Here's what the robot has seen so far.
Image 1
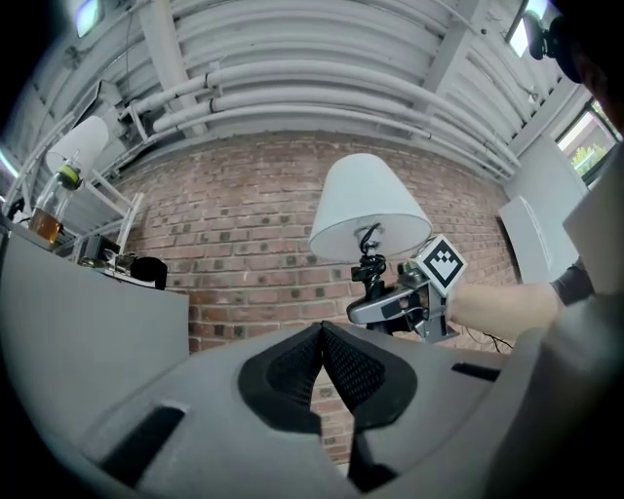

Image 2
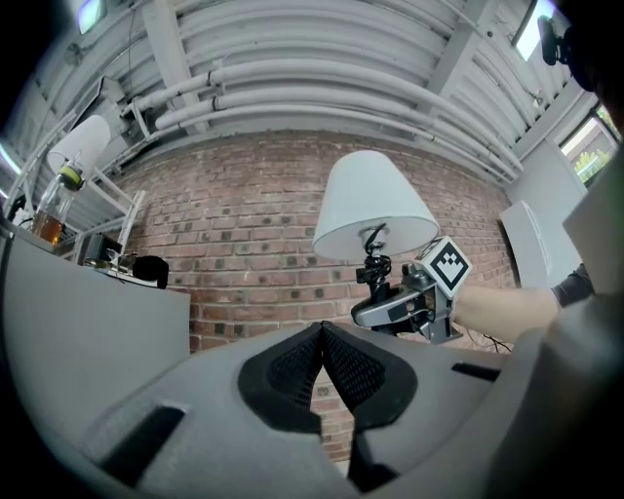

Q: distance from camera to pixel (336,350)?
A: Measured from the camera, pixel (336,350) is 0.084m away.
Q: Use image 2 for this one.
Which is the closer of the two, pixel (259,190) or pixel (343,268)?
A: Of pixel (259,190) and pixel (343,268), the shallower in depth is pixel (343,268).
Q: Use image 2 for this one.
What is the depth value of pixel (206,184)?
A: The picture puts pixel (206,184) at a depth of 0.615m.
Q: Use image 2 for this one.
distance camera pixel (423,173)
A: The camera is separated from pixel (423,173) by 0.812m.
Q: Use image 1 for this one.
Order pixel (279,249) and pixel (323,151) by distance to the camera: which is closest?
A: Depth-wise, of pixel (279,249) and pixel (323,151), the nearer is pixel (279,249).
